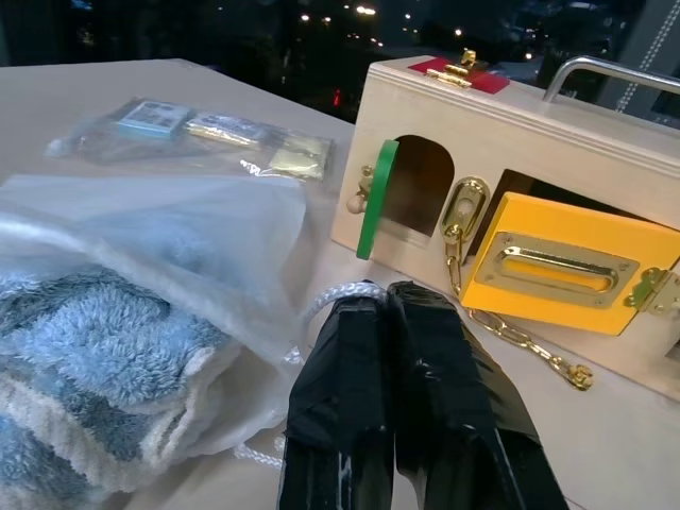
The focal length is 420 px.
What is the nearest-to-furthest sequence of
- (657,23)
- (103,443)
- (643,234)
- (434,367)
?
(434,367)
(103,443)
(643,234)
(657,23)

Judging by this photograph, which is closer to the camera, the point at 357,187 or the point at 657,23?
the point at 357,187

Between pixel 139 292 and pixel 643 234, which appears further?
pixel 643 234

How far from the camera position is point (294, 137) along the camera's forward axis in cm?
45.6

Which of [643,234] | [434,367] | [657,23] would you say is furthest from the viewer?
[657,23]

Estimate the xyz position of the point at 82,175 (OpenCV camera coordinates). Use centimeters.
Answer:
(-19.9, -6.3, 32.6)

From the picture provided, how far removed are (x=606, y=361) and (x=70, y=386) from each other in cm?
29.5

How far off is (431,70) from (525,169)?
0.08 metres

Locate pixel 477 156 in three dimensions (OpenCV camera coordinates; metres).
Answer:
(0.084, -0.059, 0.248)

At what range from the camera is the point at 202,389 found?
0.440ft

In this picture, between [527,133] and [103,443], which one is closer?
[103,443]

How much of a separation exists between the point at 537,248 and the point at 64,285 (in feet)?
0.72

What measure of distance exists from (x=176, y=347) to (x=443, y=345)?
0.09m

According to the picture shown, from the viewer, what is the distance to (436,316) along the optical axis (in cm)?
7.7

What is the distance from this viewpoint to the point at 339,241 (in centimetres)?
32.8

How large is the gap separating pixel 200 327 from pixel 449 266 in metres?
0.20

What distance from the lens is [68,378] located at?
4.63 inches

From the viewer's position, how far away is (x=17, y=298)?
4.79 inches

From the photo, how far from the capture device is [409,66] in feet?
0.87

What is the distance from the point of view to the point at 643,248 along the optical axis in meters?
0.23

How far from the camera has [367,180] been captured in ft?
0.92

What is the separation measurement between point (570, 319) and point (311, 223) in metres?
0.20

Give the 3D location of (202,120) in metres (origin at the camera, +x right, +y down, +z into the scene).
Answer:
(-0.139, -0.141, 0.435)
